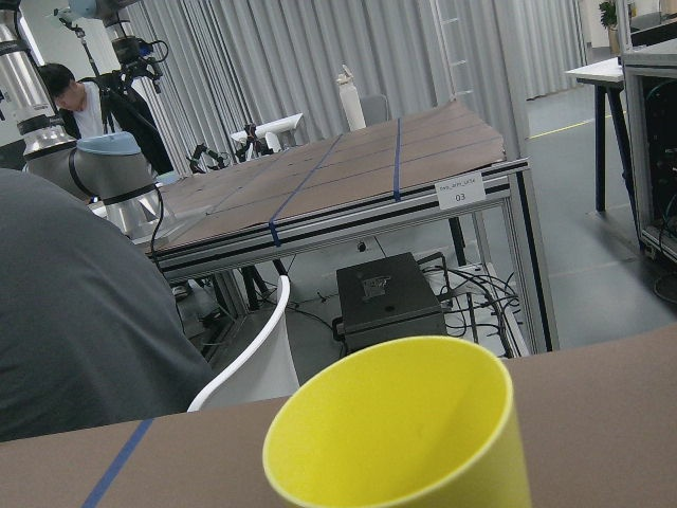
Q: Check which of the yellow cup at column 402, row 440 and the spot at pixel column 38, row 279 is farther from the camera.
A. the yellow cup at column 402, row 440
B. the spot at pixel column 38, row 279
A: B. the spot at pixel column 38, row 279
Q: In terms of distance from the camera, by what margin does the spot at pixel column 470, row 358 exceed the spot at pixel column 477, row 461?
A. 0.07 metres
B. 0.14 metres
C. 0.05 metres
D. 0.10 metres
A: C. 0.05 metres
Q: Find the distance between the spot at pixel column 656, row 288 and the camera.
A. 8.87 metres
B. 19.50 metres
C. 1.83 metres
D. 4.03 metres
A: C. 1.83 metres
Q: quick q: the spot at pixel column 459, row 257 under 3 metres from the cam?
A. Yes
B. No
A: A. Yes
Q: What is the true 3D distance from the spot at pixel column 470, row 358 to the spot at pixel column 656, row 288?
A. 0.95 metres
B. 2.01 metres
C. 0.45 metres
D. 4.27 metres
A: B. 2.01 metres
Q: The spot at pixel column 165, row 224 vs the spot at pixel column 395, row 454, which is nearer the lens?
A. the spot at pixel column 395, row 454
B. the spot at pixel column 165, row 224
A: A. the spot at pixel column 395, row 454
